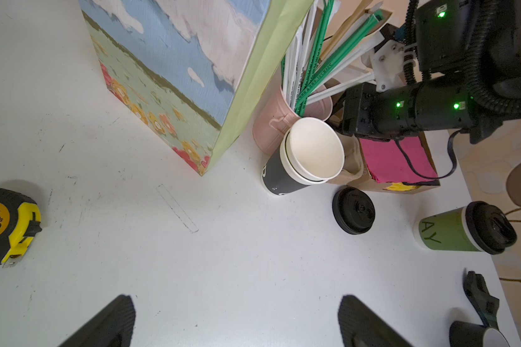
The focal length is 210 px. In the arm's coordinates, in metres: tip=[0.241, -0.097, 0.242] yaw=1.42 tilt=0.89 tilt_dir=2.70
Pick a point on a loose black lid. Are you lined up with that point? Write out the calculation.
Loose black lid: at (354, 211)
Spot straight below the gripper: (181, 288)
Offset right in the picture ≈ 0.310 m
Offset up in the picture ≈ 0.121 m
Picture right, in the arm's axes = (cos(yaw), sin(yaw)) = (cos(1.42), sin(1.42)) = (0.150, 0.989)
Picture up, in the arm's axes = (-sin(yaw), cos(yaw)) = (-0.989, 0.150)
Move = offset right × picture right + offset up × picture up = 0.310 × (0.150, 0.989) + 0.121 × (-0.989, 0.150) = (-0.073, 0.325) m
Target = tip + move = (0.241, -0.097) + (-0.073, 0.325) = (0.168, 0.228) m
Length of the move = √((-0.073)² + 0.325²) = 0.333 m
Lined up (within 0.02 m)? 0.333 ≥ 0.02, so no
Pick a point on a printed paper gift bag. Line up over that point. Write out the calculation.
Printed paper gift bag: at (181, 82)
Spot straight below the gripper: (181, 288)
Offset right in the picture ≈ -0.033 m
Offset up in the picture ≈ 0.189 m
Picture right, in the arm's axes = (cos(yaw), sin(yaw)) = (cos(1.42), sin(1.42)) = (0.150, 0.989)
Picture up, in the arm's axes = (-sin(yaw), cos(yaw)) = (-0.989, 0.150)
Move = offset right × picture right + offset up × picture up = -0.033 × (0.150, 0.989) + 0.189 × (-0.989, 0.150) = (-0.192, -0.004) m
Target = tip + move = (0.241, -0.097) + (-0.192, -0.004) = (0.049, -0.101) m
Length of the move = √((-0.192)² + (-0.004)²) = 0.192 m
Lined up before moving (within 0.02 m)? 0.192 ≥ 0.02, so no
